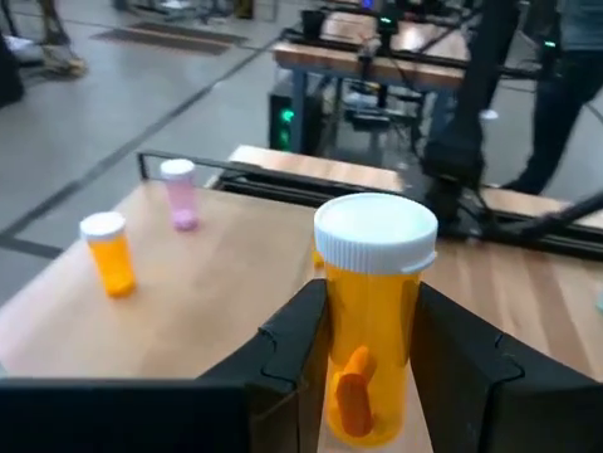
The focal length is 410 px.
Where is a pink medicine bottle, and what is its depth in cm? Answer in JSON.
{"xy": [179, 167], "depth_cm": 35.7}
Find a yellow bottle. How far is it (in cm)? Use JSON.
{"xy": [103, 224], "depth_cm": 27.9}
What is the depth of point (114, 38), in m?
4.192
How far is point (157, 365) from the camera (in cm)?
26.3
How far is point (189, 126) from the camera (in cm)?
274.6
